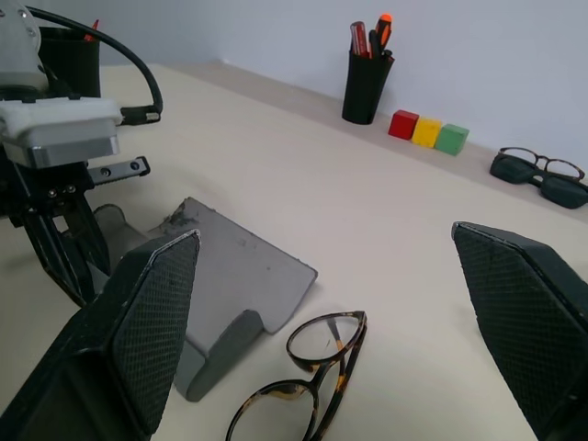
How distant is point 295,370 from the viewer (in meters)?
0.220

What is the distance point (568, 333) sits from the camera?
60mm

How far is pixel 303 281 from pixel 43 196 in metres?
0.176

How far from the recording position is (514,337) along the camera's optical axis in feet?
0.241

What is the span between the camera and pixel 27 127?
6.31 inches

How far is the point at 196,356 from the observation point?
18.6 cm

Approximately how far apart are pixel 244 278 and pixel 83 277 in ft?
0.354

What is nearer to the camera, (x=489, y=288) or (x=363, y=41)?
(x=489, y=288)

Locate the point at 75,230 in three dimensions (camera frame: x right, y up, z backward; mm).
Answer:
(-136, -7, -230)

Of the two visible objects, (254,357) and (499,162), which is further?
(499,162)

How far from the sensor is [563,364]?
0.201ft

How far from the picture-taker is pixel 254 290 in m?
0.269

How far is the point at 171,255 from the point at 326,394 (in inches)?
6.42

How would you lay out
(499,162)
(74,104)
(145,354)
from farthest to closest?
(499,162) → (74,104) → (145,354)

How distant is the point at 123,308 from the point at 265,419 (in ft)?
0.522

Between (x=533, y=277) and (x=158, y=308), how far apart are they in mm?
73

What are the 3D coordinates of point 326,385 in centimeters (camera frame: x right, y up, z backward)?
(2.1, -9.7, -21.3)

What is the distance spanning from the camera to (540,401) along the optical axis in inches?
2.62

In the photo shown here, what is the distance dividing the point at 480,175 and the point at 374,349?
42.7 cm

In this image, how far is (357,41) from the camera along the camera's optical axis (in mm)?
632

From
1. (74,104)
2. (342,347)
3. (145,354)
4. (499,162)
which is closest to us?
(145,354)

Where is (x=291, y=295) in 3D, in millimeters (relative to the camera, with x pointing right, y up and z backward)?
(1, -56, -268)
